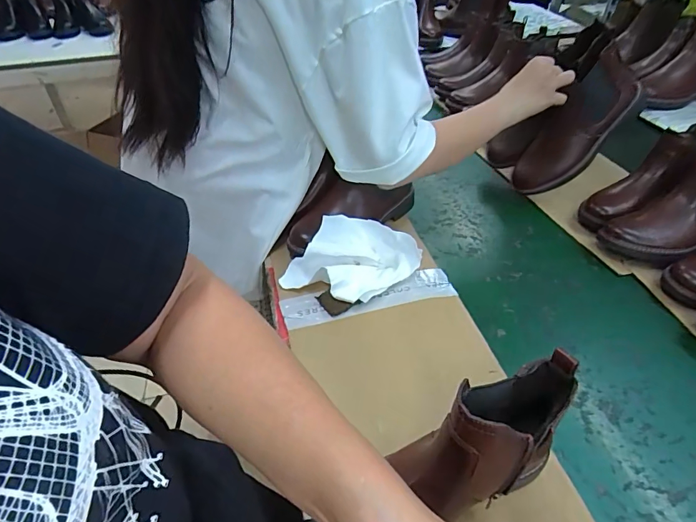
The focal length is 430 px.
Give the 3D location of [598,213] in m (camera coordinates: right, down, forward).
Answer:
(0.429, -0.081, 0.733)

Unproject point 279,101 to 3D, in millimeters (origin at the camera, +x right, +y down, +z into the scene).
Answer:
(-91, -212, 569)

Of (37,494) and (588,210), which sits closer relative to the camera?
(37,494)

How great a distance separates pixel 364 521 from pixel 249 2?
522 millimetres

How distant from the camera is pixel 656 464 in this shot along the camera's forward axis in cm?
47.3

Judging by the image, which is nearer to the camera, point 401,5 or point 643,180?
point 401,5

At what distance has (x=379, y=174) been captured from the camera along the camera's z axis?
55.2cm

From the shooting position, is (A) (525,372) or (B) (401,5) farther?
(B) (401,5)

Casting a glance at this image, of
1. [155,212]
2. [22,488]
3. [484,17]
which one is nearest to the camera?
[22,488]

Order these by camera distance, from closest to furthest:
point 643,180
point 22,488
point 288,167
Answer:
point 22,488 → point 288,167 → point 643,180

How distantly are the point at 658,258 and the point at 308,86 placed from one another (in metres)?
0.596

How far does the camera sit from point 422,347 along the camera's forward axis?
1.956 ft

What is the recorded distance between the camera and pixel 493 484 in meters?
0.343

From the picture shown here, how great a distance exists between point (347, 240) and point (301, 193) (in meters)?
0.132

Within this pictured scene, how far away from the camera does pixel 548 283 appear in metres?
0.661

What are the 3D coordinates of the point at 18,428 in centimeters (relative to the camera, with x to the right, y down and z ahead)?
(-11.8, 6.0, 15.4)

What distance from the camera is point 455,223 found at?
30.68 inches

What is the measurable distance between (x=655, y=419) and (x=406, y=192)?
1.527 feet

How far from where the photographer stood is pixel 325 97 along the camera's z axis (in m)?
0.548

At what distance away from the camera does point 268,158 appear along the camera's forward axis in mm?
627

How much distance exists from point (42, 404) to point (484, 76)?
114.2 centimetres

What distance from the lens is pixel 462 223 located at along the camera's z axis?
0.781 m

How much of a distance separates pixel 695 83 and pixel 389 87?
3.885ft
